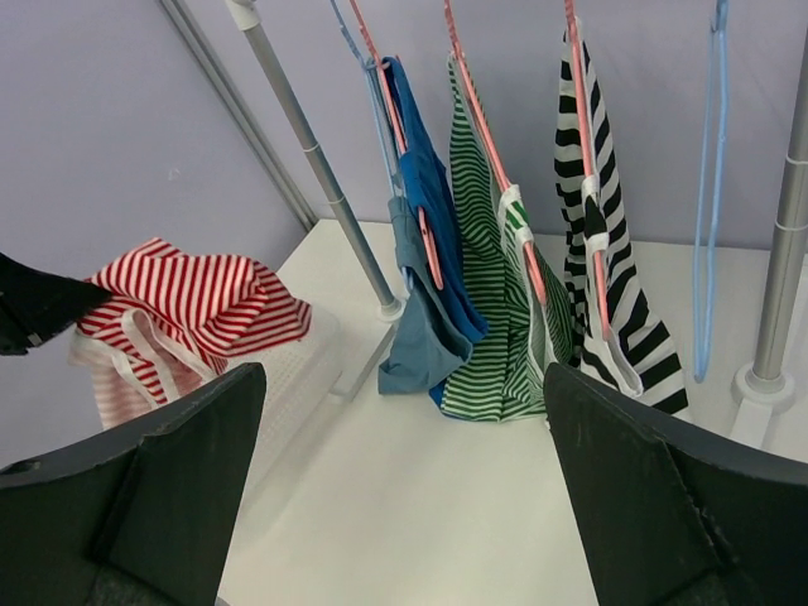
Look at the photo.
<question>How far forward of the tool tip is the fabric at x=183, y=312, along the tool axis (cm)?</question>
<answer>21.7 centimeters along the approach axis.</answer>
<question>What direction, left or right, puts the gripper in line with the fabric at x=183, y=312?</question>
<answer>Left for the fabric at x=183, y=312.</answer>
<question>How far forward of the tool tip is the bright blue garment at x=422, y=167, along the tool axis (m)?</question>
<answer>Looks like 0.333 meters.</answer>
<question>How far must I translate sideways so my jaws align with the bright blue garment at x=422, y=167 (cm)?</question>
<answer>From here, 1.6 centimeters to the right.</answer>
